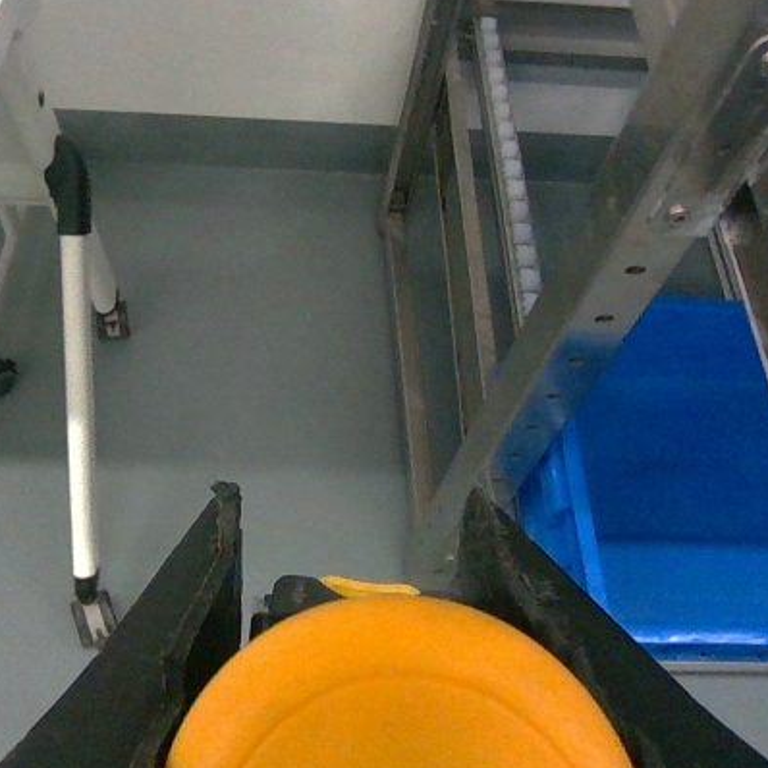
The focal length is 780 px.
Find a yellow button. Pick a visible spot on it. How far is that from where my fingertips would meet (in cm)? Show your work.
Where the fingertips would meet: at (352, 523), depth ≈ 10.1 cm
Yellow button: at (384, 693), depth ≈ 6.4 cm
Forward = object depth − fingertip depth = 6.4 − 10.1 = -3.7 cm
Right of the fingertips ≈ -0.1 cm
Down from the fingertips ≈ 0.6 cm
Total distance = √(forward² + right² + down²) = √((-3.7)² + (-0.1)² + 0.6²) = 3.7 cm
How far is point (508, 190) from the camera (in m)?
1.012
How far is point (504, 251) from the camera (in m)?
0.984
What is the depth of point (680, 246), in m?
0.454
